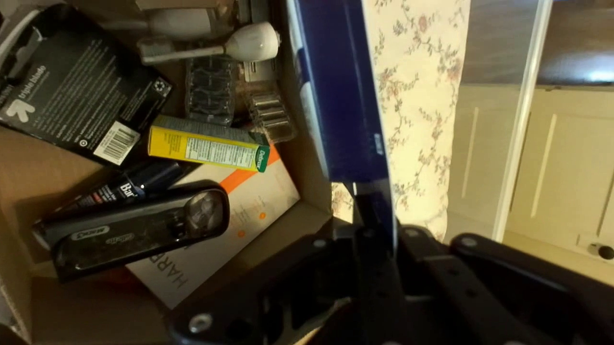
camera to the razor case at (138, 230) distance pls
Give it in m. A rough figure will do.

Somewhere near 0.32 metres.

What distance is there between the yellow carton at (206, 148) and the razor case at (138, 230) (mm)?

About 97 millimetres apart.

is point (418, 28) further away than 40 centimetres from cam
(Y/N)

Y

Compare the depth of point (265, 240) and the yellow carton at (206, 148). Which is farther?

Point (265, 240).

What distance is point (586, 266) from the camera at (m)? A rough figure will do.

It's 1.80 metres away.

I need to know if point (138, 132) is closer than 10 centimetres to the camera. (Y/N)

N

